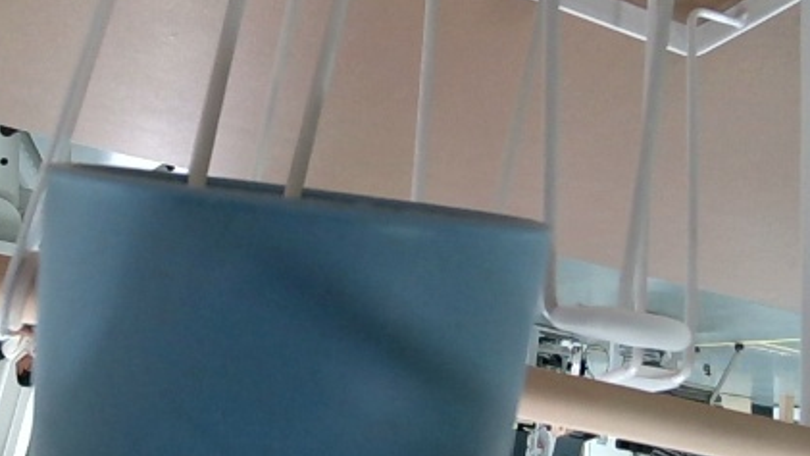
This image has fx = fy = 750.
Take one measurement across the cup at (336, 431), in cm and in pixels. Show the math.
Real span ≈ 6.1 cm
Edges: (37, 403), (508, 448)
Apparent span = √((508 − 37)² + (448 − 403)²) = 473 px
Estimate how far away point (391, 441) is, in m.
0.088
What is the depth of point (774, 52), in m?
0.324
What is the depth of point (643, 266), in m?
0.168
